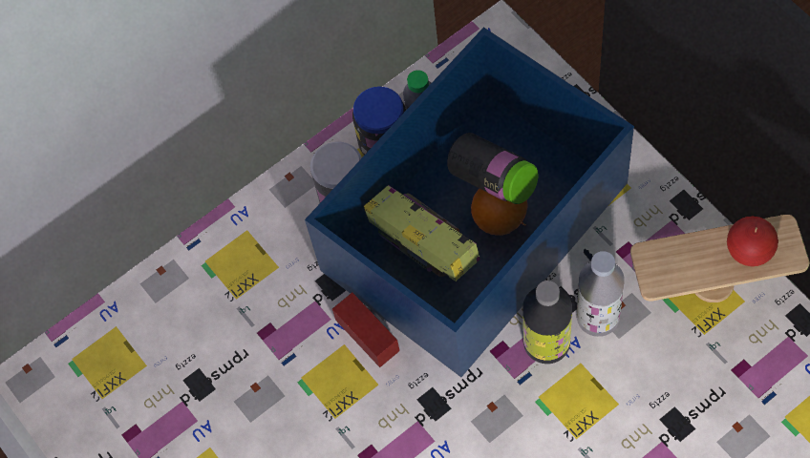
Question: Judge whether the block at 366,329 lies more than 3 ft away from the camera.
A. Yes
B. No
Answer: A

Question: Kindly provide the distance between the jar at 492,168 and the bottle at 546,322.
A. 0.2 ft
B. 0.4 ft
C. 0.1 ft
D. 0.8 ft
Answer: D

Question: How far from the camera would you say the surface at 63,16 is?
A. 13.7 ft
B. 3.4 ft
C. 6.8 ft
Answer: C

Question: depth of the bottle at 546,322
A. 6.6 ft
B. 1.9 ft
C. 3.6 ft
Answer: A

